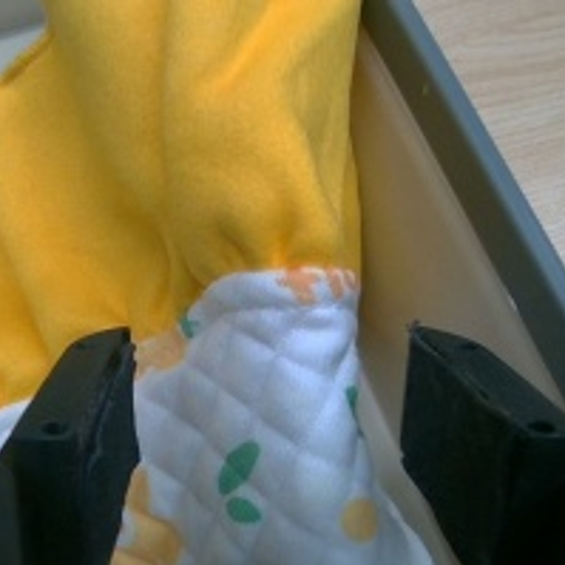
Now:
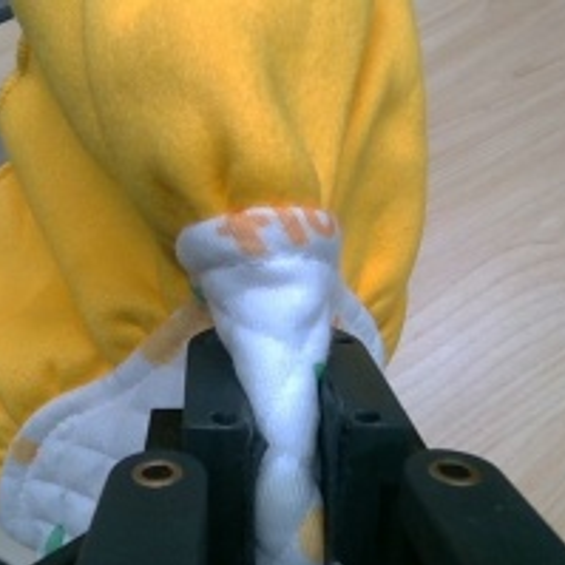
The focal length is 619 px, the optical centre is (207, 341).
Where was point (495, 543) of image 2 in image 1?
on the gripper
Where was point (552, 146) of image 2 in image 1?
out of view
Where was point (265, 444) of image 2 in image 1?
moved
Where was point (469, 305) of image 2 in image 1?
out of view
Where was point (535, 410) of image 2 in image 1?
out of view
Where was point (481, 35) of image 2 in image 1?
out of view
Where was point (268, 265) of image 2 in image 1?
moved
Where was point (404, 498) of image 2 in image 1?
on the gripper
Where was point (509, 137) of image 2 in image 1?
out of view
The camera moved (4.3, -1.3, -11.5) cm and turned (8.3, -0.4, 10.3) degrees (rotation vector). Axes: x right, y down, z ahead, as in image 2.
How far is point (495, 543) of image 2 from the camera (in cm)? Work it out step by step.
In image 1: it moves with the camera, so can't triangulate
Estimated depth ≈ 6.0 cm
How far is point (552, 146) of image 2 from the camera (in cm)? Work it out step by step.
In image 1: out of view, so can't triangulate
Estimated depth ≈ 37.1 cm
